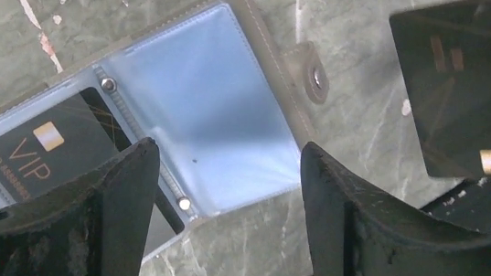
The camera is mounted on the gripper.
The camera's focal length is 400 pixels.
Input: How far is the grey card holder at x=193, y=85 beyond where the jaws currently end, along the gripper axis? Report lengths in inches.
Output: 1.6 in
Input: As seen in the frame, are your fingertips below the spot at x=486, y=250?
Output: no
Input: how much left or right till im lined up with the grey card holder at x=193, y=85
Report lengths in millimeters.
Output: left 18 mm
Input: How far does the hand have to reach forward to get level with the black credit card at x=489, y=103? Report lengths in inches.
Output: 0.5 in
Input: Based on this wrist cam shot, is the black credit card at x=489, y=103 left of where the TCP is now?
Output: no
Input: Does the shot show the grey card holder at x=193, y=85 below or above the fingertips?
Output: above
